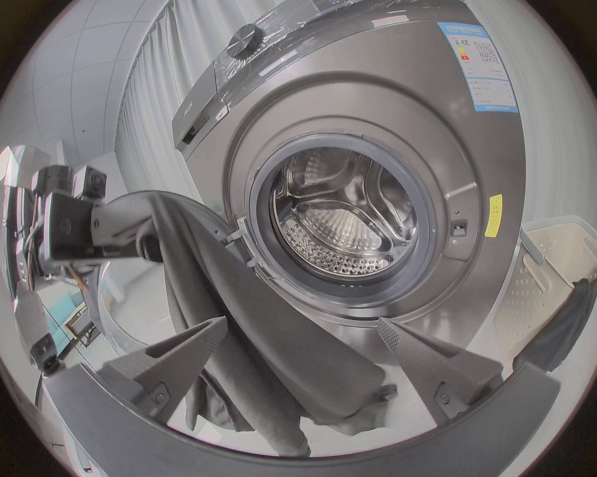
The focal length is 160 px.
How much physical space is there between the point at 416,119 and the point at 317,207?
1.530 feet

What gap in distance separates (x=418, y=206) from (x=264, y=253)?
311mm

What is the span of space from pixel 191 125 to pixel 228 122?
0.108 m

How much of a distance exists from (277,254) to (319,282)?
0.408 ft

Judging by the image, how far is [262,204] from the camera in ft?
1.065

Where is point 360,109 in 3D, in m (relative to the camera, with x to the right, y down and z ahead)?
(0.072, -0.151, 0.151)

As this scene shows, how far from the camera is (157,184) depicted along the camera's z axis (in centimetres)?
154.2

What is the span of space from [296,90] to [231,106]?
0.114 m

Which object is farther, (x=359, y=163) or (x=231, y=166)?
(x=359, y=163)

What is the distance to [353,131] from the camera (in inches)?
6.55

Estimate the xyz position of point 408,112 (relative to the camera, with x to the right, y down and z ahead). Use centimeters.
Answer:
(11.9, -13.7, 12.7)

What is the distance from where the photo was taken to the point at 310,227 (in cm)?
63.4

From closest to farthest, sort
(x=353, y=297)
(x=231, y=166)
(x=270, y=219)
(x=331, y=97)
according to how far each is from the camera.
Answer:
(x=331, y=97) < (x=231, y=166) < (x=353, y=297) < (x=270, y=219)

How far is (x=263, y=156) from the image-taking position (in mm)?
246

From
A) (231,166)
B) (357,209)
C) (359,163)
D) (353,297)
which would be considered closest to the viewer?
(231,166)

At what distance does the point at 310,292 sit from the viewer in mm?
364

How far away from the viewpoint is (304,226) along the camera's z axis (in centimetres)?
63.8

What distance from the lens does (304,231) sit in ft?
2.069

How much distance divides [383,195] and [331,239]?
24.6 centimetres

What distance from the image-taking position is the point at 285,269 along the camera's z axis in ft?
1.227

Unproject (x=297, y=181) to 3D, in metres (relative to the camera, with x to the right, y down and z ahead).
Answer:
(-0.008, -0.210, 0.584)

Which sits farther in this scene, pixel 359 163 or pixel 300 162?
pixel 300 162
